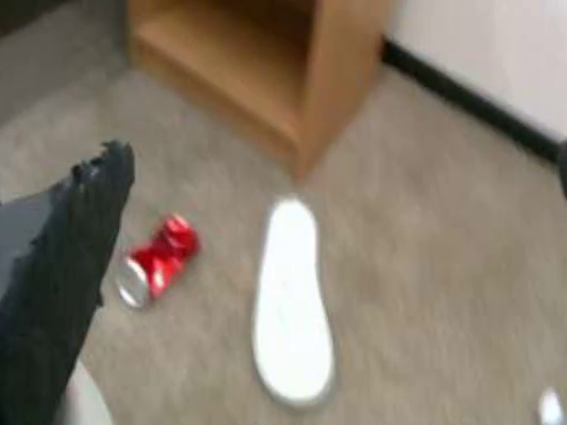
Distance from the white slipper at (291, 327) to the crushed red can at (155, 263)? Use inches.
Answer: 7.9 inches.
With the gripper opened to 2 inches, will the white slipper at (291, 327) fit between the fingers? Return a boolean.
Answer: False
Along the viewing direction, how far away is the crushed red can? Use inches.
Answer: 29.5 inches.
